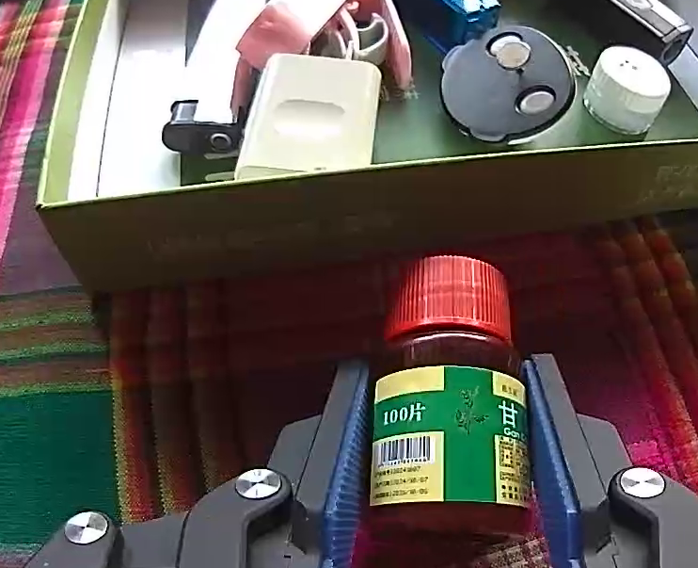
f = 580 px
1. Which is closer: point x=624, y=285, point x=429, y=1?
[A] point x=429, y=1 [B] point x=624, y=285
B
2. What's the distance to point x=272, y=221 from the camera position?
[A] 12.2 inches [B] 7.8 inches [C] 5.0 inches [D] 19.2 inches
C
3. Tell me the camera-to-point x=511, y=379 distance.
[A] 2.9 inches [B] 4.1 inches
B
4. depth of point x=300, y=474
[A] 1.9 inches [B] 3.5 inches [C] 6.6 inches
B
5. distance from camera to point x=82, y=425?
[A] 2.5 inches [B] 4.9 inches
B
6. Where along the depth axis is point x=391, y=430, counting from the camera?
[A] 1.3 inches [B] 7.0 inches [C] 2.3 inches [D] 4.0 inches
D
